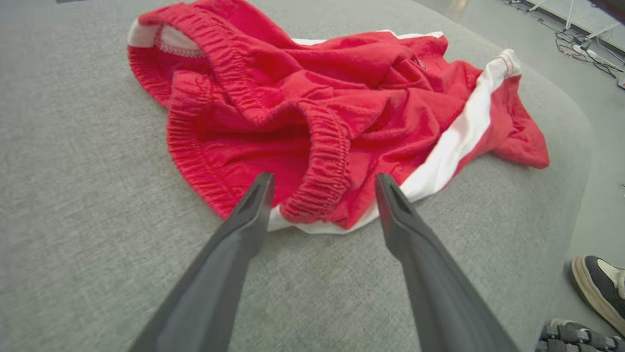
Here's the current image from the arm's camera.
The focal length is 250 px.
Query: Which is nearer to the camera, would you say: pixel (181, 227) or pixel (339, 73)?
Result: pixel (181, 227)
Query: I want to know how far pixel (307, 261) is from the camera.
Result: 12.2 centimeters
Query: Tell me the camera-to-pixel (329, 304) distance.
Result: 11.5 centimeters
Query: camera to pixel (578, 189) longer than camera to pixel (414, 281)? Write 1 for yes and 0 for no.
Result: 1
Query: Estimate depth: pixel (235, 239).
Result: 7.5 centimeters
